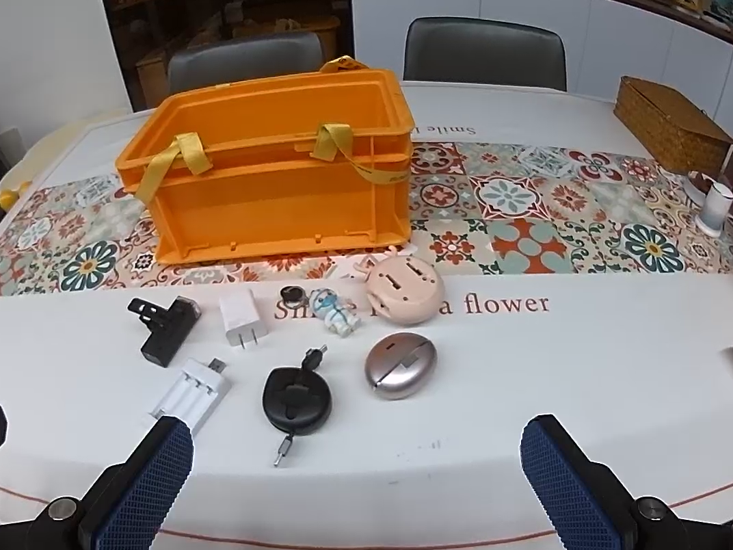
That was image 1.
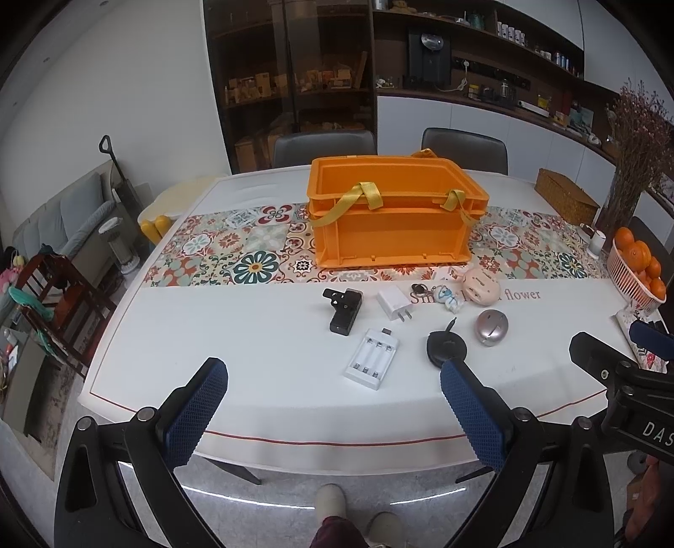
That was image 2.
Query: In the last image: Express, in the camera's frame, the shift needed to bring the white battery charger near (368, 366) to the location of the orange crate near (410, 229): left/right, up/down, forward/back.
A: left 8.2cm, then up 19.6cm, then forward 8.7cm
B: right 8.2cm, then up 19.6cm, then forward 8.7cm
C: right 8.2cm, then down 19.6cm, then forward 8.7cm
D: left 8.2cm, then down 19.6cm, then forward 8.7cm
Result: B: right 8.2cm, then up 19.6cm, then forward 8.7cm
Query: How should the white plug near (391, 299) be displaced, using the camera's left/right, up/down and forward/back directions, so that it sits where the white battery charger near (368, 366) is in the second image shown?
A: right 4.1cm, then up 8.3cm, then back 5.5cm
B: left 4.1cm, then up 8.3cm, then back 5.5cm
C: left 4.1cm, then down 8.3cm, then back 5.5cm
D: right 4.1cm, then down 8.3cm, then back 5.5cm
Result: C: left 4.1cm, then down 8.3cm, then back 5.5cm
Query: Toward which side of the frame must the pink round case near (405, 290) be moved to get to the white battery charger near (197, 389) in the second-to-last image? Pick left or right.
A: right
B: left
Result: B: left
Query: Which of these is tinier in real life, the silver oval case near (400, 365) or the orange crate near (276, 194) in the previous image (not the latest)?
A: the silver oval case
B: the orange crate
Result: A: the silver oval case
